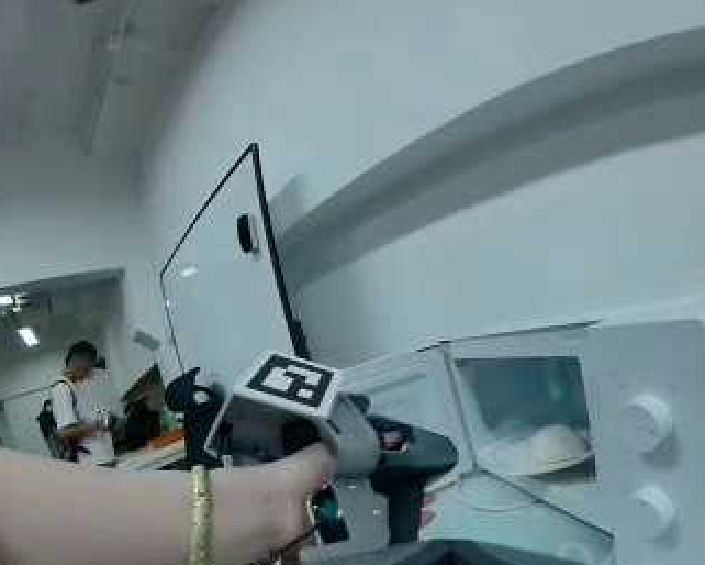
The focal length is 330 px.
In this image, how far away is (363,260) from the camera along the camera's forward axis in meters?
1.165

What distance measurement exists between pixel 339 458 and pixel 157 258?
2756 mm

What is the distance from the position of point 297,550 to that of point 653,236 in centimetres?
83.0

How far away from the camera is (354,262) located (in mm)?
1195

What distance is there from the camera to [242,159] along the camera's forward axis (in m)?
1.141

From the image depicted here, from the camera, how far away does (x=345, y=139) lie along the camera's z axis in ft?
3.292

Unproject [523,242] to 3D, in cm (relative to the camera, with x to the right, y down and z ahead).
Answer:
(41.8, -11.6, 77.1)

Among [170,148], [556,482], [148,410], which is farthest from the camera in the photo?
[148,410]

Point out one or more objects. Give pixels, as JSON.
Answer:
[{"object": "person", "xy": [75, 399]}]

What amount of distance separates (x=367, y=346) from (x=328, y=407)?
97.0 centimetres

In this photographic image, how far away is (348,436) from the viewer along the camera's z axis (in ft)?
0.639

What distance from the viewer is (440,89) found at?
77.2 cm

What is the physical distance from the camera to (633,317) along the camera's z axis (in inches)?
7.33

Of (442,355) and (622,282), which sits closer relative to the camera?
(442,355)

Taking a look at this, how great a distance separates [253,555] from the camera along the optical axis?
160 mm

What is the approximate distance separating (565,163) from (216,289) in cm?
123.3

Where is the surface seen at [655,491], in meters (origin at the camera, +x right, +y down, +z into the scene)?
(0.213, 0.142, 0.140)

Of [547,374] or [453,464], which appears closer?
[453,464]
